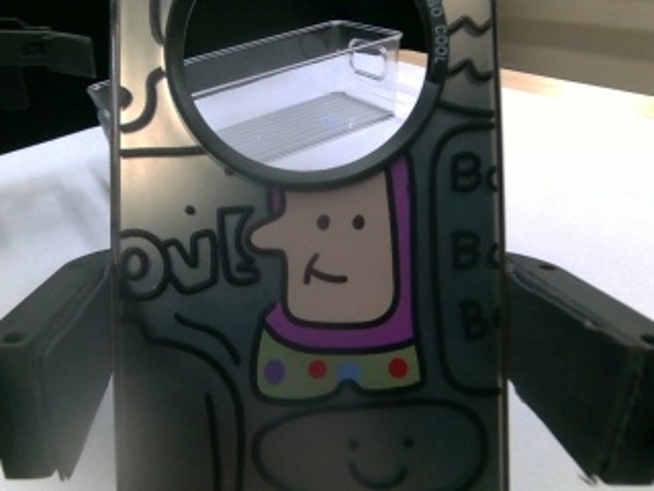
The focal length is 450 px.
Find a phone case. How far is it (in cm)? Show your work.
Location: (307, 179)
Edges: (114, 248), (502, 242)
Span in the image = √((502 - 114)² + (248 - 242)²) = 388 px
Actual span ≈ 6.7 cm
Depth = focal length × actual span / span in the image = 450 × 6.7 / 388 = 7.8 cm
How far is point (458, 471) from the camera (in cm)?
7.5
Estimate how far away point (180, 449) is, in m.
0.077
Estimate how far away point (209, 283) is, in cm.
7.6
